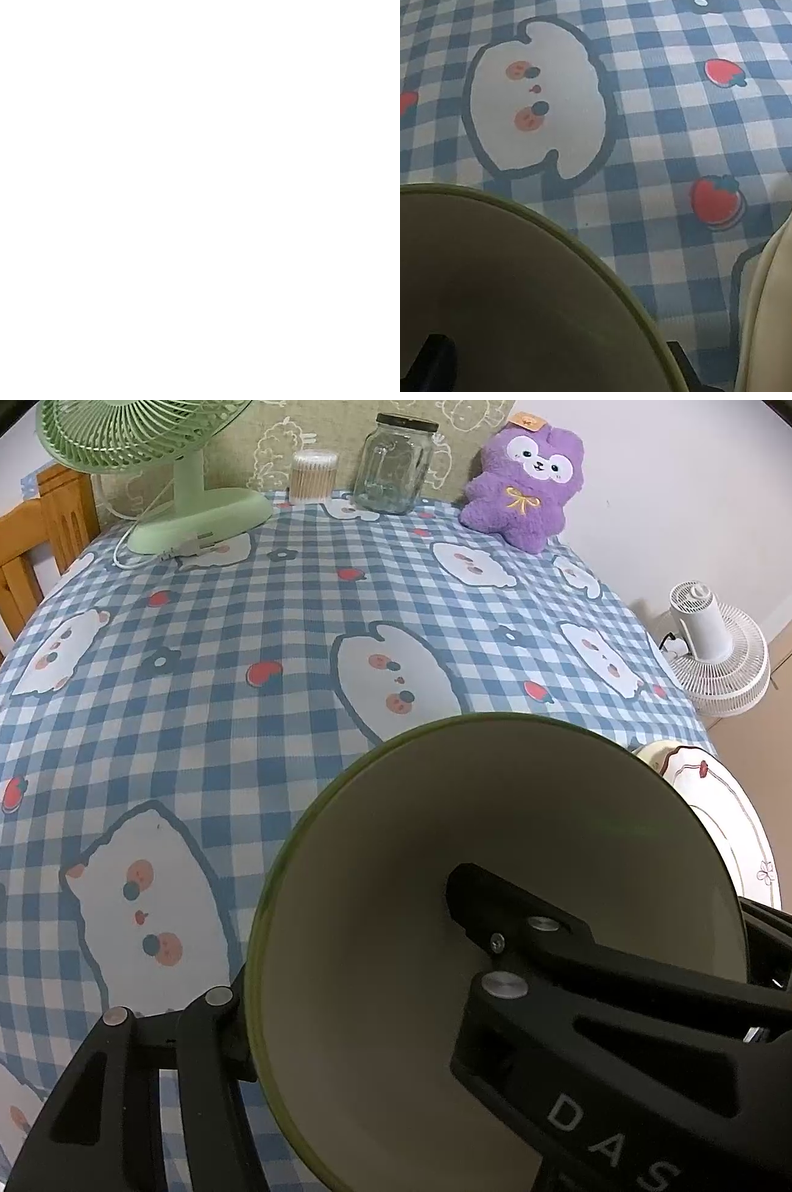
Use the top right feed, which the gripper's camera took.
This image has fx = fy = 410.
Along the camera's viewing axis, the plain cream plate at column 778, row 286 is 0.12 metres out.
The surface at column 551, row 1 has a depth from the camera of 0.25 metres.
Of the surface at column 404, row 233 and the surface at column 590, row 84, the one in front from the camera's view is the surface at column 404, row 233.
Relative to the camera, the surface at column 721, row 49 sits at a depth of 0.22 metres.
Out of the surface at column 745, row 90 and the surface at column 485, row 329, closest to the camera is the surface at column 485, row 329.
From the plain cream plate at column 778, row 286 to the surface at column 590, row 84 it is 0.14 metres.
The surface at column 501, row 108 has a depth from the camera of 0.22 metres.
